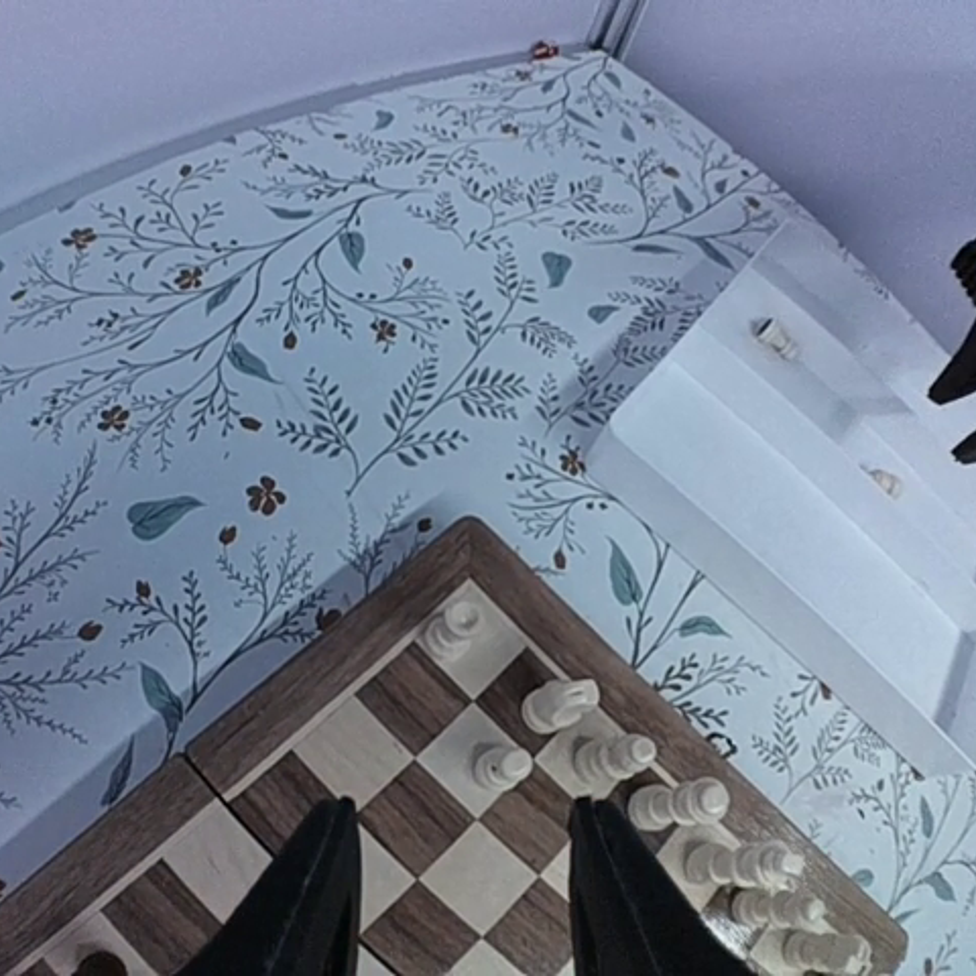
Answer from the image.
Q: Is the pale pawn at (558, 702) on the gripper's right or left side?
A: Right, that's it.
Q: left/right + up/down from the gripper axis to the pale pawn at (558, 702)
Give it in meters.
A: Shift 0.030 m to the right and 0.071 m down.
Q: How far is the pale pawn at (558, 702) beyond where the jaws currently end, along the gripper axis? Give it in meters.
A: The pale pawn at (558, 702): 0.101 m.
